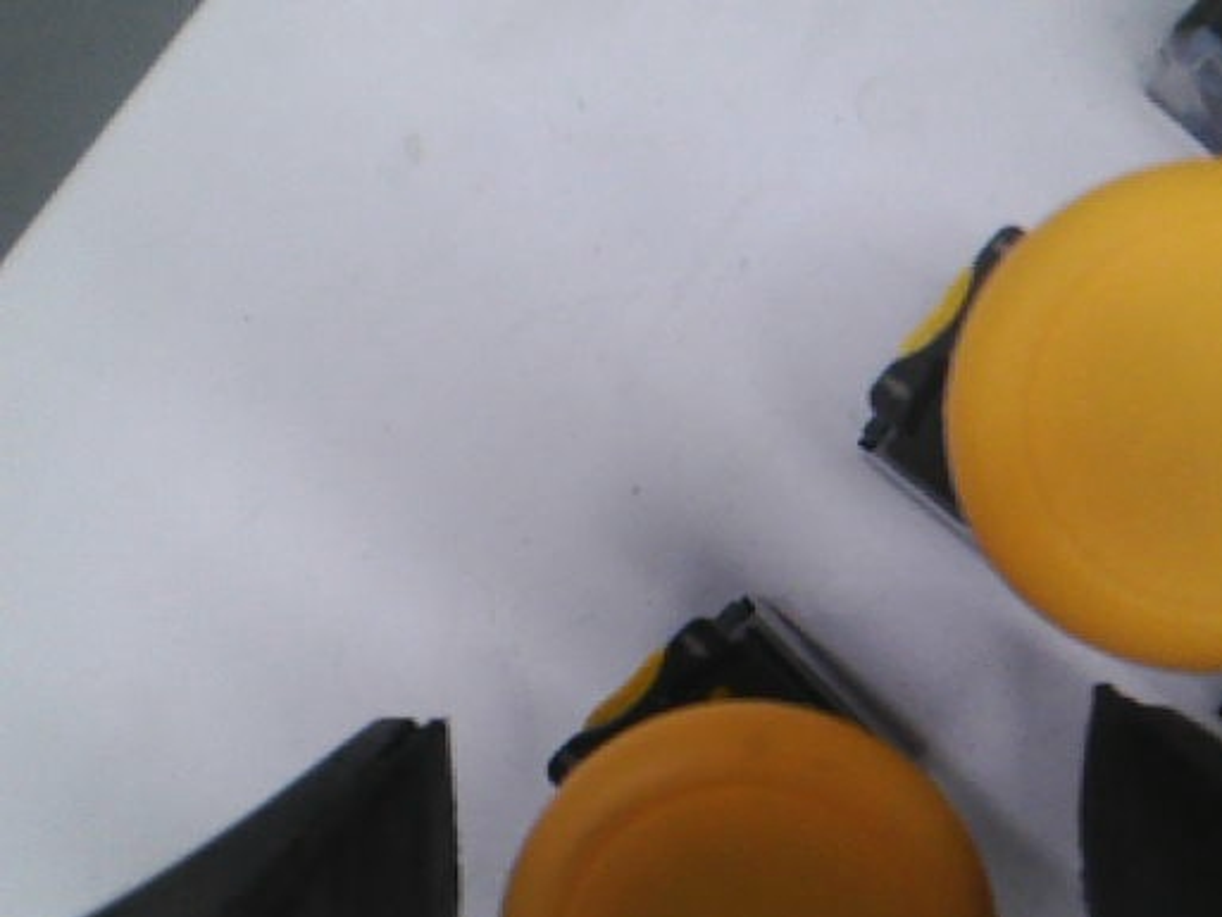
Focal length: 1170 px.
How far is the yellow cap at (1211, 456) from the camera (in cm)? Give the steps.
Actual size ≈ 3.8 cm
Edges: (1211, 160), (1211, 668)
Size in the image = 668 − 160 = 508 px
Depth = focal length × actual size ÷ size in the image = 1170 × 3.8 ÷ 508 = 8.8 cm
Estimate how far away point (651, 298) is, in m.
0.164
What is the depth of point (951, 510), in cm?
13.3
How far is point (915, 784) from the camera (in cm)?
9.0
